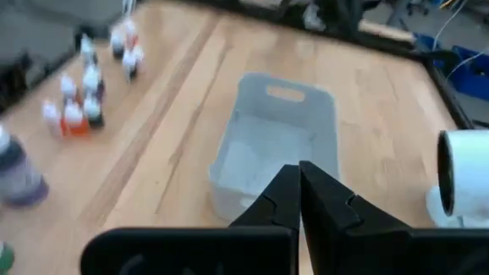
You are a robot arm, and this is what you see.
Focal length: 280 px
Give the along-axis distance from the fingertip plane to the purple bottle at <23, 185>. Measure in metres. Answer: 0.133
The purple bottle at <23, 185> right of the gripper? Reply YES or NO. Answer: NO
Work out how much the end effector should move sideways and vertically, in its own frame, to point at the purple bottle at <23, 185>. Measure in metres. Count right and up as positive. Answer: (-0.254, -0.094)
